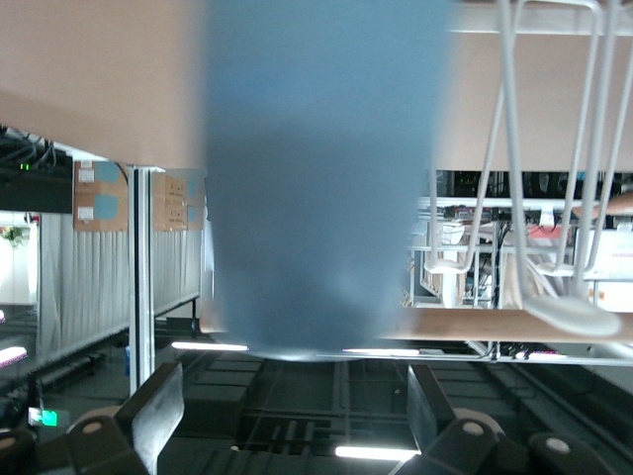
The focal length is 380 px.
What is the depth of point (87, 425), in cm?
10.4
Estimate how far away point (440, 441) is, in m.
0.10
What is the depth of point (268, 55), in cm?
12.2
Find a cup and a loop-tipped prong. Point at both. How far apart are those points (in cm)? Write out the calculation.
Cup: at (316, 189), depth: about 12.5 cm
Loop-tipped prong: at (574, 312), depth: about 12.0 cm
Difference across the image: about 9.0 cm
Depth difference = 12.5 - 12.0 = 0.5 cm
Straight-line distance = sqrt(difference across the image^2 + depth difference^2) = sqrt(9.0^2 + 0.5^2) = 9.0 cm
